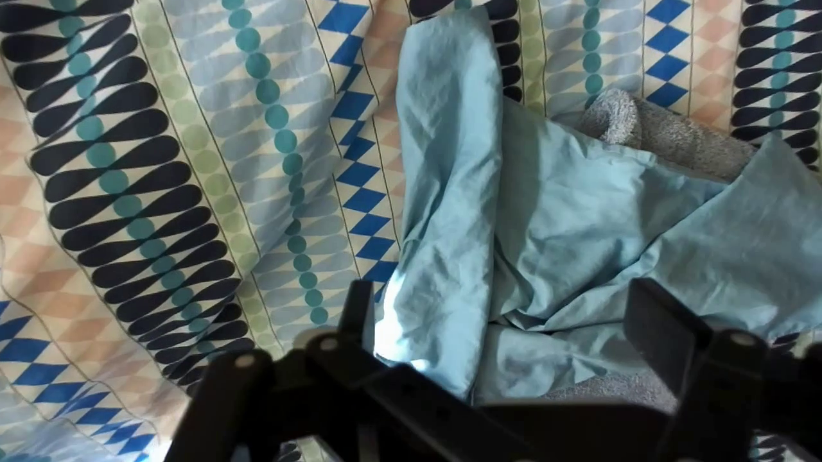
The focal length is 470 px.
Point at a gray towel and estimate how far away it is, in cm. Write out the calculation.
Location: (693, 142)
Edges: (589, 107), (746, 164)
Apparent span = √((746 − 589)² + (164 − 107)²) = 167 px
Actual span ≈ 15.6 cm
Distance from the camera = focal length × actual span / apparent span = 470 × 15.6 / 167 = 43.9 cm
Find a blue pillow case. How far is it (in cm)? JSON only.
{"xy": [578, 212], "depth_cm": 41.7}
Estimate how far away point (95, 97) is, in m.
0.357
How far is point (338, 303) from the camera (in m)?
0.471
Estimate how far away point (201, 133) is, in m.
0.377
